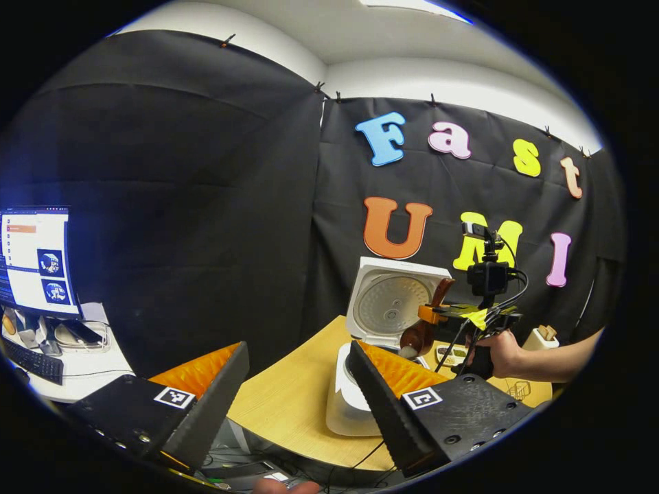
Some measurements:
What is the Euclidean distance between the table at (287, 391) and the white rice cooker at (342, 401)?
approx 0.224m

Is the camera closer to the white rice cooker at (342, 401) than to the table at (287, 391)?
Yes.

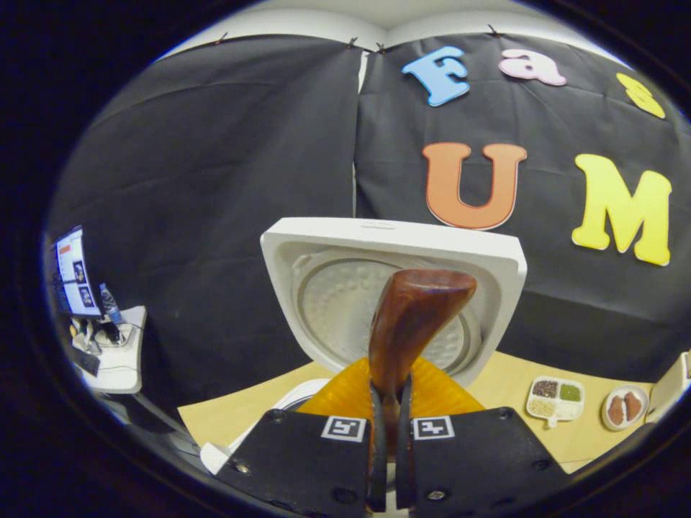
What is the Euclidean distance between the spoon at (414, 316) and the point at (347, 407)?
approx 0.058m

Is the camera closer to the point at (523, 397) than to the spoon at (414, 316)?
No.

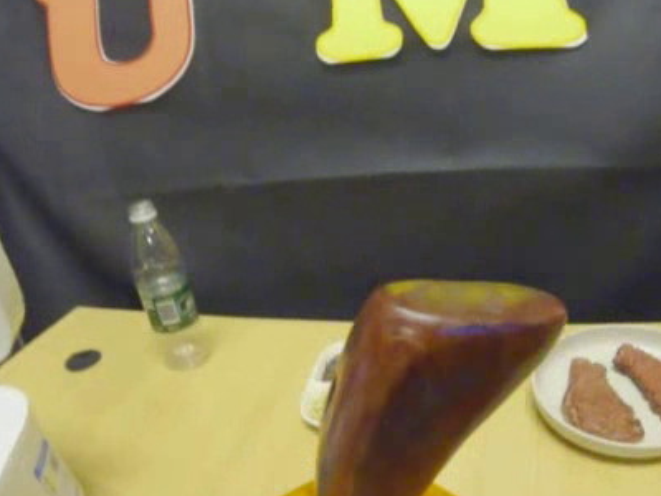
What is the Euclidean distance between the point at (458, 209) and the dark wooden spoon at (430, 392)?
approx 0.618m

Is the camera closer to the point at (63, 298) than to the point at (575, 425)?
No.

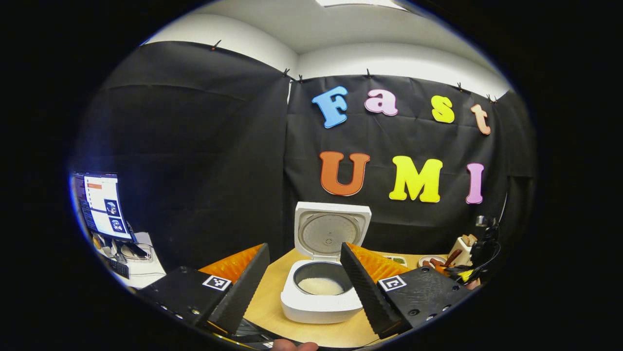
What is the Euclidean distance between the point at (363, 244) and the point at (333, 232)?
approx 0.559m

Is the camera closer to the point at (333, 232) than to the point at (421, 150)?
Yes.

